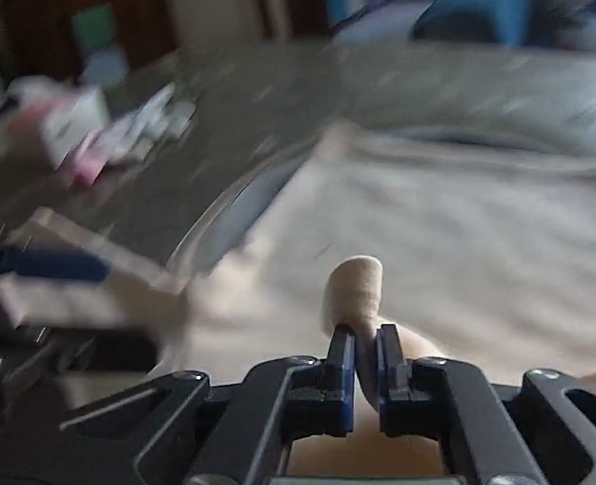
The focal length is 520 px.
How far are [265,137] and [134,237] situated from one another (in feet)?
0.524

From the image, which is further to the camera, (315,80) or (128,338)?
(315,80)

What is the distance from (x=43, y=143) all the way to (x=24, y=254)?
1.108 ft

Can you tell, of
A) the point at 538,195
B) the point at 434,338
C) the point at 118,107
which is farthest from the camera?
the point at 118,107

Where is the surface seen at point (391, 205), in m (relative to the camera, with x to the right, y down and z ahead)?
(0.063, -0.025, 0.342)

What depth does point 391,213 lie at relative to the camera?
1.096 feet

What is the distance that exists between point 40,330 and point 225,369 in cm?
10.1

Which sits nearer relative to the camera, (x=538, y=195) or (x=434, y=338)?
(x=434, y=338)

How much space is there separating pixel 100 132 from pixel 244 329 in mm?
333

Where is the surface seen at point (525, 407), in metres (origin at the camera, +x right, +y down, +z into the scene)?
(0.039, 0.030, 0.081)

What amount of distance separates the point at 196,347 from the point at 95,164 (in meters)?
0.287

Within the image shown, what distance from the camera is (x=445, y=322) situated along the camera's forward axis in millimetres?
251

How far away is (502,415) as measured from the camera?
74 mm

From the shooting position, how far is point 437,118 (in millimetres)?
429

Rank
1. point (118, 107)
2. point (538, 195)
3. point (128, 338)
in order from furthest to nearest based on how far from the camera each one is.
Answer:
point (118, 107) → point (538, 195) → point (128, 338)

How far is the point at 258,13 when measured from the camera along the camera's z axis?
241.0cm

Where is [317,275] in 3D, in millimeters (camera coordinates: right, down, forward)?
(11, 19, 301)

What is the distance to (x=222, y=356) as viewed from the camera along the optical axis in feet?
0.844

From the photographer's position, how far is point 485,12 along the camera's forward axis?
1131mm

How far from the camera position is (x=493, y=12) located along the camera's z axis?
1.132 m

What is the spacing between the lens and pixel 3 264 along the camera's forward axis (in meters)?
0.226

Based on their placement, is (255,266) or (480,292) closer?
(480,292)

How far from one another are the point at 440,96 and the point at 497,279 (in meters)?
0.259
